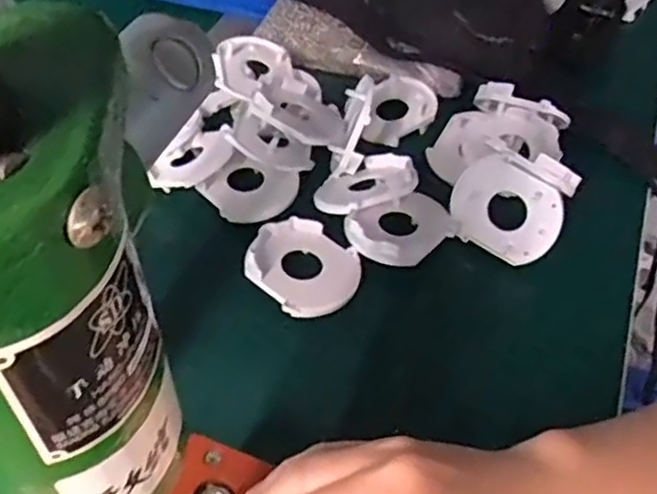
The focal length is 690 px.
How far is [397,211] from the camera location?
0.46m

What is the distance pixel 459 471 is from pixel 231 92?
0.35m

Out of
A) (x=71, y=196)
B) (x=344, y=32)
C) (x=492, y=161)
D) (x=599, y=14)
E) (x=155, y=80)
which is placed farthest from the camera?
(x=599, y=14)

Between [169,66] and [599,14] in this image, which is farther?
[599,14]

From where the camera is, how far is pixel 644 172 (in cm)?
51.4

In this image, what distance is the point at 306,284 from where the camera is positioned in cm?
41.6

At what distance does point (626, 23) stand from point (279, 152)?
15.00 inches

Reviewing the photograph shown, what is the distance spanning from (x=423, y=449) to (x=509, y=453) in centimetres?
3.9

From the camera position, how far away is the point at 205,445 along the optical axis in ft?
0.95

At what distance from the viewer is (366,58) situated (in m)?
0.56

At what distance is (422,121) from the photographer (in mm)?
527

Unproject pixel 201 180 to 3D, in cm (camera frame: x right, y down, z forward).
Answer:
(-8.6, -4.5, 46.7)

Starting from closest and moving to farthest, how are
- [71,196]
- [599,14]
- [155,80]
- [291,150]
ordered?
1. [71,196]
2. [155,80]
3. [291,150]
4. [599,14]

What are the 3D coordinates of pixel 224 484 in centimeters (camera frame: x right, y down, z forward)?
(-4.3, 9.8, 28.4)

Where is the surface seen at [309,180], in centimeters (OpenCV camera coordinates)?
(-1.3, -4.6, 48.4)

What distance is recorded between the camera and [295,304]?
405 mm

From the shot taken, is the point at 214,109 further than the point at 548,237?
Yes

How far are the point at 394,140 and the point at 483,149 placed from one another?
9.6 cm

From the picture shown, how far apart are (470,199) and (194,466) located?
247 millimetres

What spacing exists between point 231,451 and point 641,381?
0.43m

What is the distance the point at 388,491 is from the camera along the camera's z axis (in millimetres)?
229

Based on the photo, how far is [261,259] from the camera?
0.41 meters

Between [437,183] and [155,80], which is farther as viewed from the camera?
[437,183]
